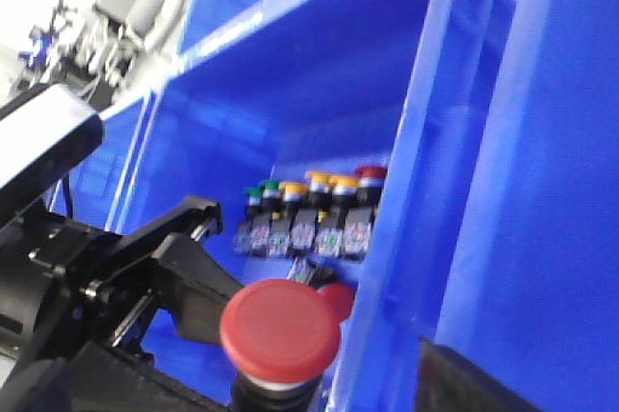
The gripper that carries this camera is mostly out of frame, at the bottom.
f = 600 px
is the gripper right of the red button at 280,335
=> No
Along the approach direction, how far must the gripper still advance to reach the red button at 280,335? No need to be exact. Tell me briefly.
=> About 7 cm.
